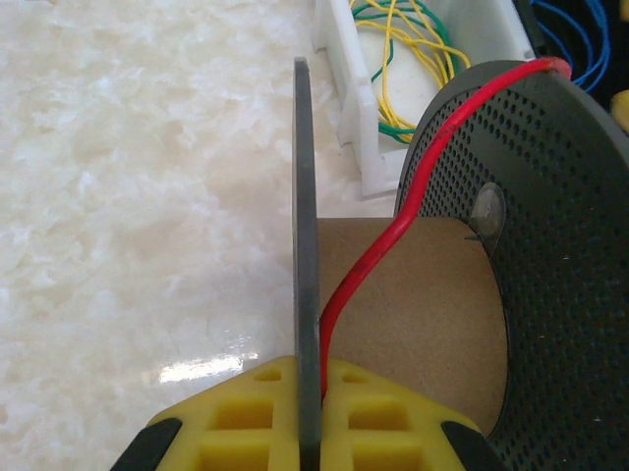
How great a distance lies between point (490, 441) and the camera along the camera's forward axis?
0.118 m

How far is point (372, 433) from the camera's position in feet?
0.202

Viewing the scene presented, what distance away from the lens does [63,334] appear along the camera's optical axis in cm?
26.6

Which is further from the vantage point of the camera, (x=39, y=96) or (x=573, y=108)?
(x=39, y=96)

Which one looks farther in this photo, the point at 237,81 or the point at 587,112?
the point at 237,81

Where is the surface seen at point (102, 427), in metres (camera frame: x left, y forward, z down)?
(0.137, 0.255, 0.126)

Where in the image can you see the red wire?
(367,269)

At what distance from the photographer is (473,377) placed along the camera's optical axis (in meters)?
0.108

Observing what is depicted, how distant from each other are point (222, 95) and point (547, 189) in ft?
0.907

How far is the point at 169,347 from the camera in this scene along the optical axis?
0.269m

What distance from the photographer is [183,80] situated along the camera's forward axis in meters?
0.316

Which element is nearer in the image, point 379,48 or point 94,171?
point 94,171

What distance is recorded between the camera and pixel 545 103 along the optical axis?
0.315ft

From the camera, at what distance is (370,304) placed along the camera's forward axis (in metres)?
0.113

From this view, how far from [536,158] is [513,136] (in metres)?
0.013

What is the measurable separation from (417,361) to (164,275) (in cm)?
21.9

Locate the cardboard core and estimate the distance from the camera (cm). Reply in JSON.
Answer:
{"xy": [422, 323], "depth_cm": 11.1}

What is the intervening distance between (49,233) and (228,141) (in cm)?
14.8

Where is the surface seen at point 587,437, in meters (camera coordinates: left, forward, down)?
(-0.061, 0.083, 0.043)
